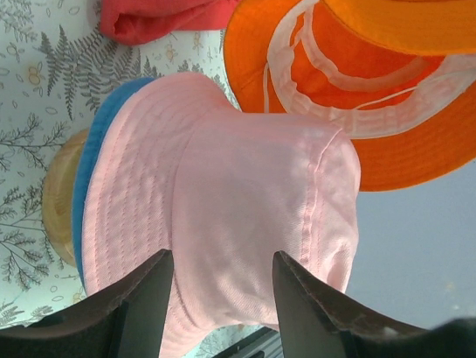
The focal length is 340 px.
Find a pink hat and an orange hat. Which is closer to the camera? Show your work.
Pink hat: at (198, 179), depth ≈ 19.7 cm
Orange hat: at (400, 69), depth ≈ 30.8 cm
Compare the depths: 19.7 < 30.8
Answer: pink hat
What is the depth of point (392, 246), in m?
0.855
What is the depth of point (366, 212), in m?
0.889
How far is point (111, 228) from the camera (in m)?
0.195
